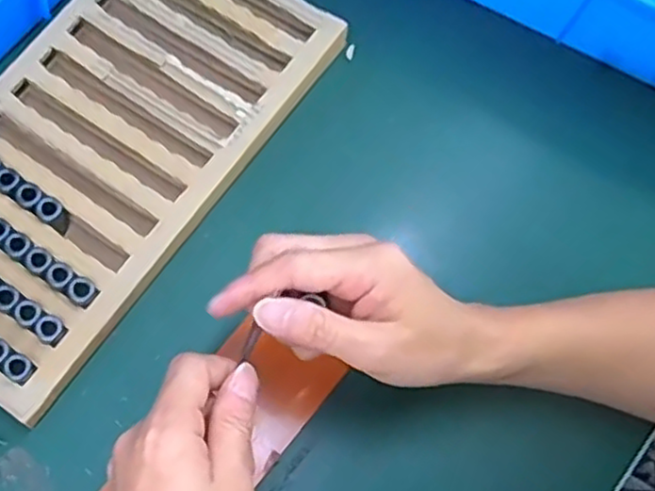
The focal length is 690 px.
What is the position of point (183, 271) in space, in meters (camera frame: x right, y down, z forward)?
(-0.097, 0.017, 0.456)

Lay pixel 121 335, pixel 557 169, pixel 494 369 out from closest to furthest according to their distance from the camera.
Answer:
pixel 494 369
pixel 121 335
pixel 557 169

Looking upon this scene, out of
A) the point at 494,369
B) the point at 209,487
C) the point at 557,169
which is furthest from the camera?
the point at 557,169

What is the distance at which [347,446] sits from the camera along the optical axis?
0.438 m

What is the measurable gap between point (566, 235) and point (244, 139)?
23.1 cm

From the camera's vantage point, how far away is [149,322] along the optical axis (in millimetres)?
440

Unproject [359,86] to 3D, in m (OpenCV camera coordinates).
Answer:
(0.018, -0.112, 0.535)

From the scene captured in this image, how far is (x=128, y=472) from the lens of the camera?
0.987 feet

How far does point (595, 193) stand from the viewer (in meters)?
0.541

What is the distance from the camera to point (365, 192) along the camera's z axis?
516mm

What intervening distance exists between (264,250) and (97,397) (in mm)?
151

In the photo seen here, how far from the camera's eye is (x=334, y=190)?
0.510 meters

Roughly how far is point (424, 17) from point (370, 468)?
1.098 ft

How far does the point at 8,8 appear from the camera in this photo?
1.660ft

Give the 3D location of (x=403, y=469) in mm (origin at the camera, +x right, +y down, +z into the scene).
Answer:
(46, 140, 438)

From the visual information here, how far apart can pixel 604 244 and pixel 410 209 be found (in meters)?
0.130

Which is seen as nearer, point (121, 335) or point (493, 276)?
point (121, 335)

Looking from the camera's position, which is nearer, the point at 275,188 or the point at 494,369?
the point at 494,369

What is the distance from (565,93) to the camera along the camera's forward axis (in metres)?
0.561

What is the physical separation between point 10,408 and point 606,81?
0.471 metres

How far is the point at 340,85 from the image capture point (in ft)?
1.747

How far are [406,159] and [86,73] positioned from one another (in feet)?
0.768

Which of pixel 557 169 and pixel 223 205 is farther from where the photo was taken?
pixel 557 169
